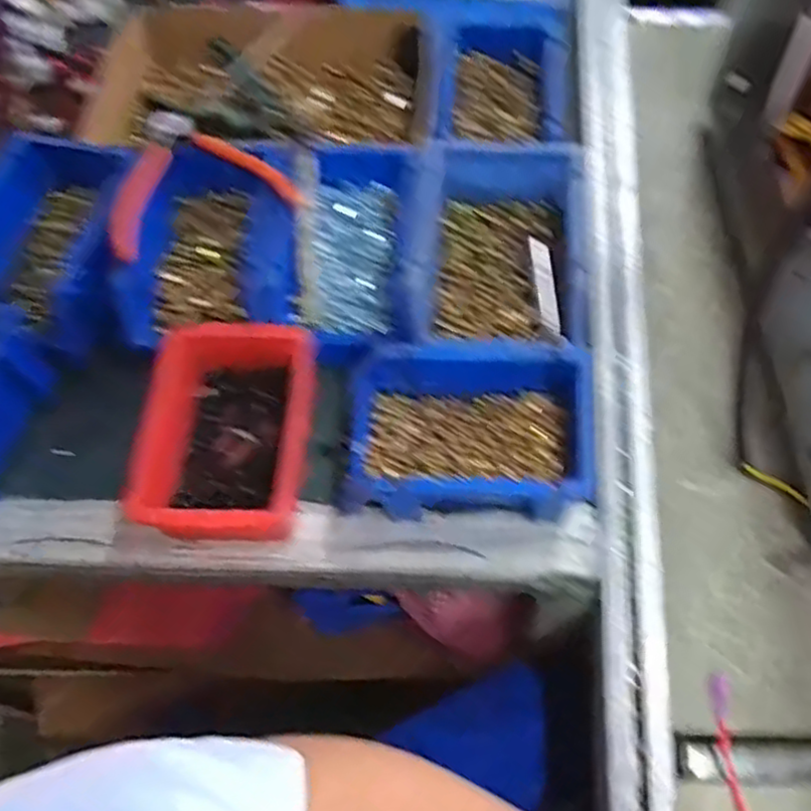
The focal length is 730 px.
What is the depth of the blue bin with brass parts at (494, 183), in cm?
54.2
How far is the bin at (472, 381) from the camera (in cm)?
49.4
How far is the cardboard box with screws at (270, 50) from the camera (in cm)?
61.7
